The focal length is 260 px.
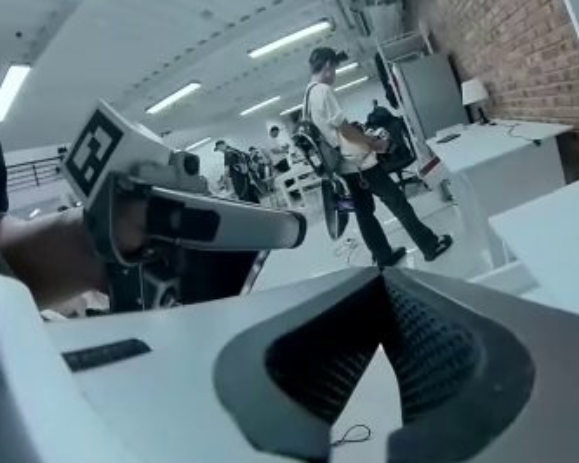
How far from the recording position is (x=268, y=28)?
2.862m

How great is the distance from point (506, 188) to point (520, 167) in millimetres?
113

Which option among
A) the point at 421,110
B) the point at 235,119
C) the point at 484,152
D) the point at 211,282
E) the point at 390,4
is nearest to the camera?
the point at 211,282

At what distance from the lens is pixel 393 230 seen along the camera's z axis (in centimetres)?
243.2

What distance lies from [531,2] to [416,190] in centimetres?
268.8

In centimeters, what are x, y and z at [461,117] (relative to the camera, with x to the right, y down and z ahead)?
(160.7, -103.2, 196.8)

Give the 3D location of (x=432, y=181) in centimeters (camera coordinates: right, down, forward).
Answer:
(107.1, -33.9, 179.5)

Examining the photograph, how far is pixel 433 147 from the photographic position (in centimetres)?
152.8

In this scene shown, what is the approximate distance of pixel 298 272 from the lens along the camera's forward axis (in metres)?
2.708

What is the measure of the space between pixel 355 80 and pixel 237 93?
6.352 ft

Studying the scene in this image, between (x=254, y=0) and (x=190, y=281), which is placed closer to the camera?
(x=190, y=281)

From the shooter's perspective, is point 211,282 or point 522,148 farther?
point 522,148

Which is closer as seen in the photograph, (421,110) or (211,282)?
(211,282)

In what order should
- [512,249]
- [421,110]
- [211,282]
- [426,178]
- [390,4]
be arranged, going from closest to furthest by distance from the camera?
[211,282]
[512,249]
[426,178]
[421,110]
[390,4]

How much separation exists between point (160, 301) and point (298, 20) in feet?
12.720

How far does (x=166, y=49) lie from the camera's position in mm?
2980

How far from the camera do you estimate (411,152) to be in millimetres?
2998

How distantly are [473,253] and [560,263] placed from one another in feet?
4.843

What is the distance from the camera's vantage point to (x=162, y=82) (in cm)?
356.4

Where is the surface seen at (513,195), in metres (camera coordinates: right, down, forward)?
(0.949, -0.094, 0.869)

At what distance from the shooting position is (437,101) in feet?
6.569

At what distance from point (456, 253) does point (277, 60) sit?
3708mm

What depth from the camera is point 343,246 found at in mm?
2758
